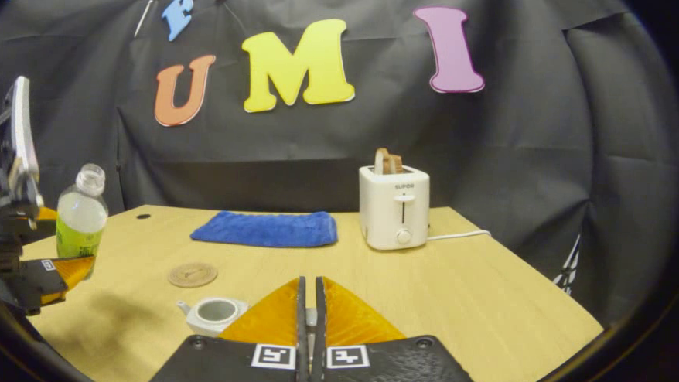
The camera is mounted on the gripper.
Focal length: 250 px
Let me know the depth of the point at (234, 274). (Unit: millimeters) 374
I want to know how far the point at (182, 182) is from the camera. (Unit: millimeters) 786
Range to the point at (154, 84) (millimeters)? 759
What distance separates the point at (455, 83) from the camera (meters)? 0.533
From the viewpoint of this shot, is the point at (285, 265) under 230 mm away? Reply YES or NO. NO
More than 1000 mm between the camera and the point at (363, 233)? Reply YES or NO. NO
